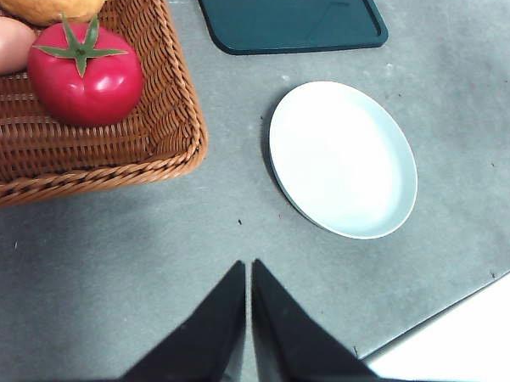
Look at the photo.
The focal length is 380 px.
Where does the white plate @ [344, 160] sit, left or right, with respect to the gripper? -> Right.
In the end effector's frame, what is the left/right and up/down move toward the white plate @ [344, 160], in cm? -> 10.7 centimetres to the right, then 6.3 centimetres down.
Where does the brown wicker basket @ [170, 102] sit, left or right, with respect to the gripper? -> Left.
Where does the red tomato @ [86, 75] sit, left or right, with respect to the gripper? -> Left.
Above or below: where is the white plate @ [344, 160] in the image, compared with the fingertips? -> Above.
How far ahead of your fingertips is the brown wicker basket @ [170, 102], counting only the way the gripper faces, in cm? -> ~22.8 centimetres.
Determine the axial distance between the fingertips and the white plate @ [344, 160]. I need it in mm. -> ~313 millimetres.
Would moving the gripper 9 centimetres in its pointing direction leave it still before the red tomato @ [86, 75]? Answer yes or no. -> Yes.
